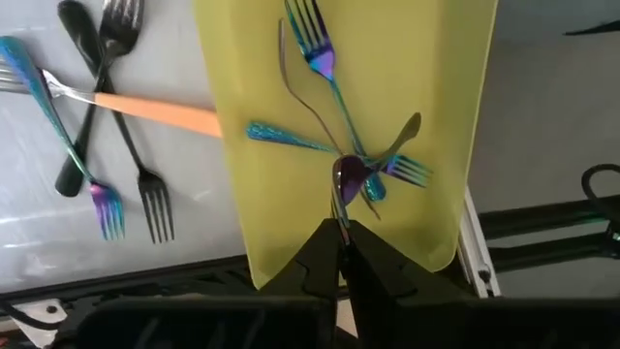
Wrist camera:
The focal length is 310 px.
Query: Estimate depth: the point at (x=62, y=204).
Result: 29.0 cm.
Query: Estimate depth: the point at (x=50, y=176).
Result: 27.7 cm.
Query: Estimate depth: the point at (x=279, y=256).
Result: 32.0 cm.
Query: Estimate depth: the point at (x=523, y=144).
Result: 98.4 cm.
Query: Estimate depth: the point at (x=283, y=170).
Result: 30.3 cm.
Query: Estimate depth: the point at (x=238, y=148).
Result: 28.2 cm.
